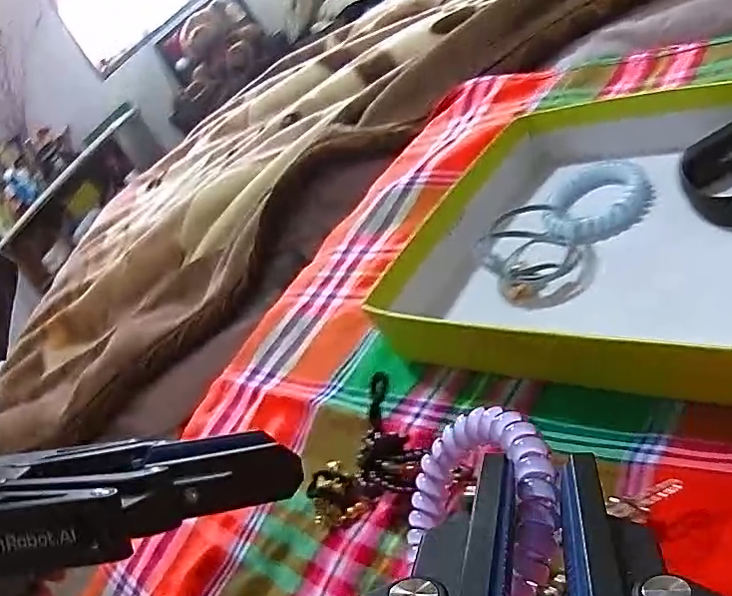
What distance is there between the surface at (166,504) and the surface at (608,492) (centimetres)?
13.3
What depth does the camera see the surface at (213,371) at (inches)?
23.2
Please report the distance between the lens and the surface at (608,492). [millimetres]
165
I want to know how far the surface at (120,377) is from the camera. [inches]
24.0
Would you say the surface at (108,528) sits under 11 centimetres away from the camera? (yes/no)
No
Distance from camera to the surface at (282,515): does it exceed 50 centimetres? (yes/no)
No
